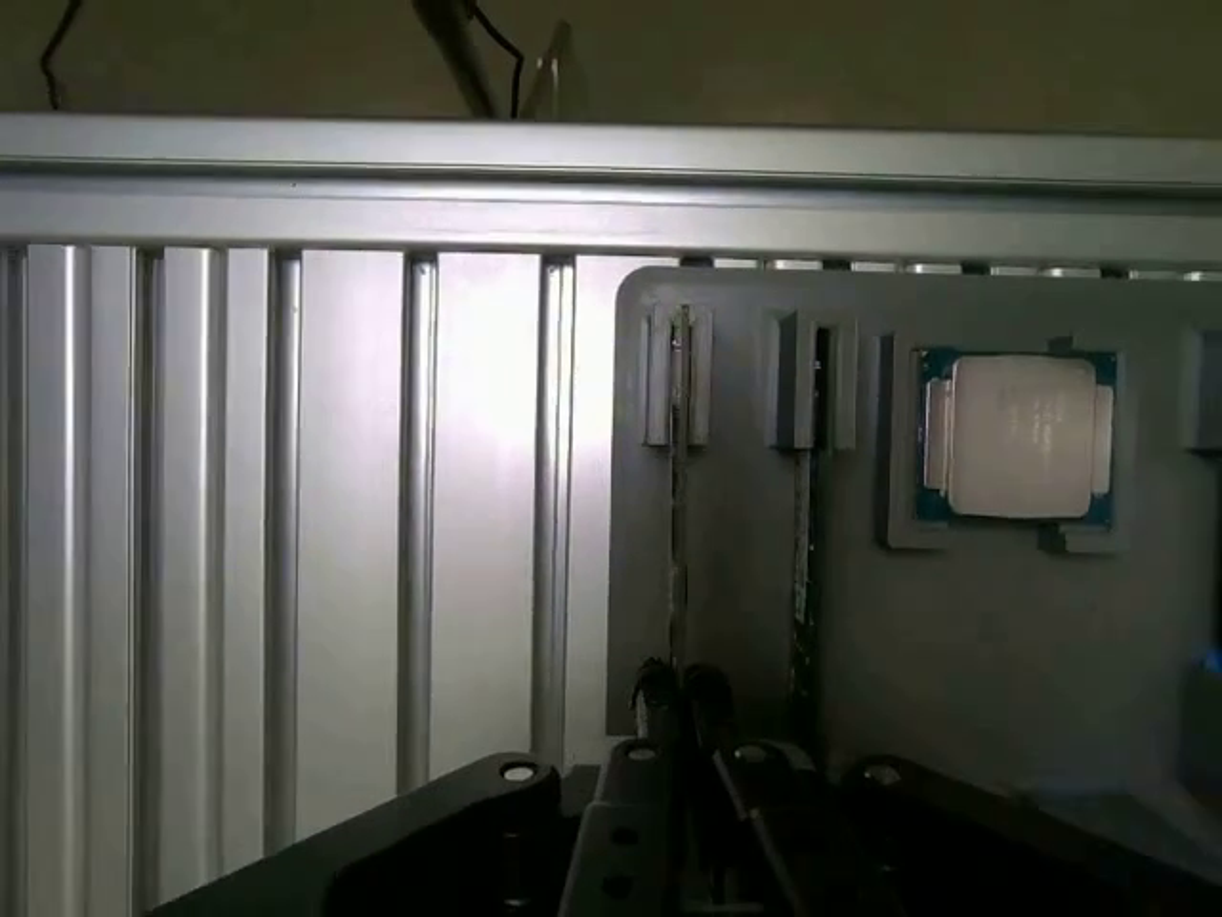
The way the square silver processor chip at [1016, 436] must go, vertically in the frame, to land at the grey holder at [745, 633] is down.
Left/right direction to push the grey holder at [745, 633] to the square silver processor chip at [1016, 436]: right.
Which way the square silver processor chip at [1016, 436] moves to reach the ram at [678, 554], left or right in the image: left.
